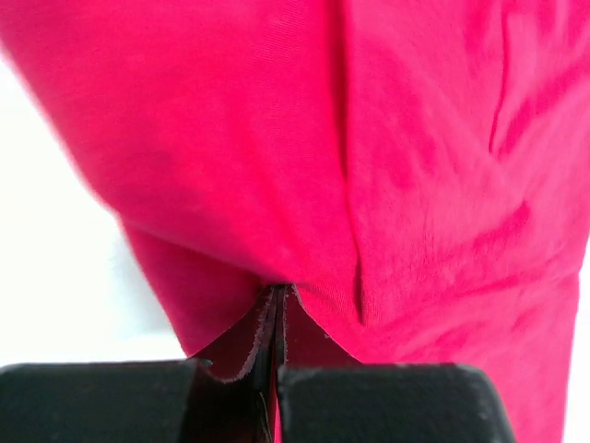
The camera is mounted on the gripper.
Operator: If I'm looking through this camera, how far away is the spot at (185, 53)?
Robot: Around 10.9 cm
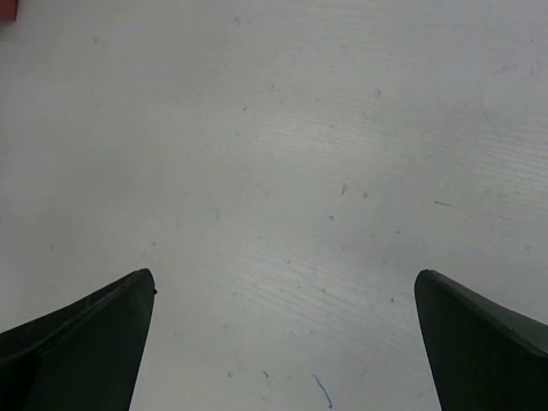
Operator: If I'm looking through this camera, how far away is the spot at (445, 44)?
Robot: Around 27.4 cm
